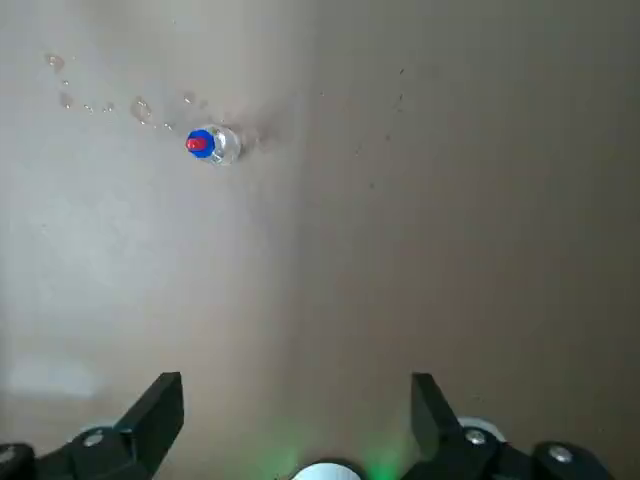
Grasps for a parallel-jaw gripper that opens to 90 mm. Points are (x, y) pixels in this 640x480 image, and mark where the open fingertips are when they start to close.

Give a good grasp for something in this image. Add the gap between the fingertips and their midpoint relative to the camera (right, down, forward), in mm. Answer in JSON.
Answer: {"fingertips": [[208, 166], [211, 123]], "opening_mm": 57, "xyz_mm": [-148, -129, 516]}

